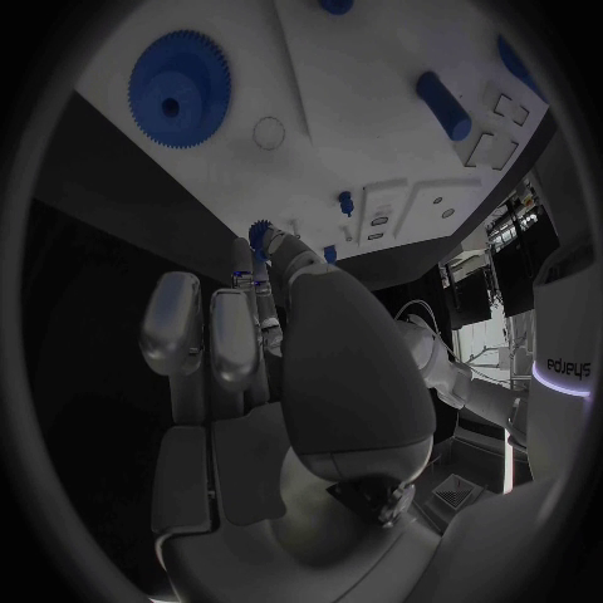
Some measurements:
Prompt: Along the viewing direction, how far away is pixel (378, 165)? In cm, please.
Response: approximately 13.0 centimetres

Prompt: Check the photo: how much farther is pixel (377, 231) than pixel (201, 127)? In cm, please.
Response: approximately 15.8 centimetres

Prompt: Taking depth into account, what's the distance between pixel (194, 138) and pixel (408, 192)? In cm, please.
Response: approximately 22.0 centimetres

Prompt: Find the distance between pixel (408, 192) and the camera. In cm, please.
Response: approximately 16.3 centimetres

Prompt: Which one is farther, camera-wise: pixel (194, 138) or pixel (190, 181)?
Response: pixel (190, 181)

